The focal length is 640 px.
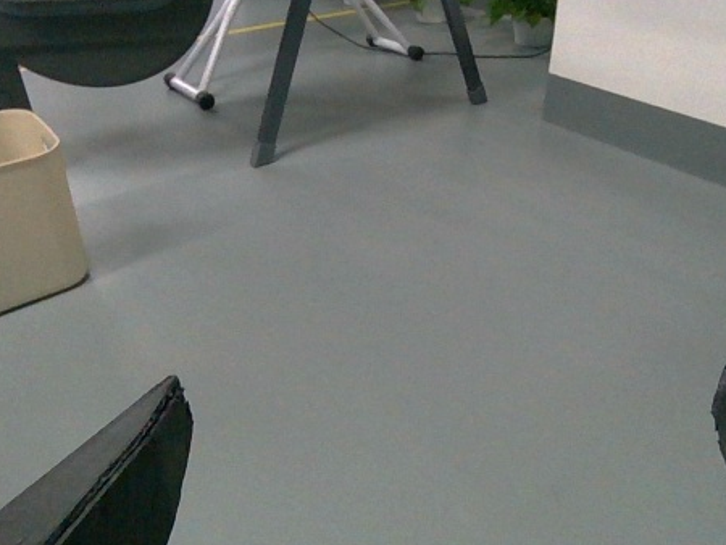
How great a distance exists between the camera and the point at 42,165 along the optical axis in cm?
96.7

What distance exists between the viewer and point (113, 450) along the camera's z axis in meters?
0.08

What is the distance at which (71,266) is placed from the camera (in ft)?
3.43

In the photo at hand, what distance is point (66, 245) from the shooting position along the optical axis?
3.382 feet

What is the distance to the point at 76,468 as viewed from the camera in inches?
3.11
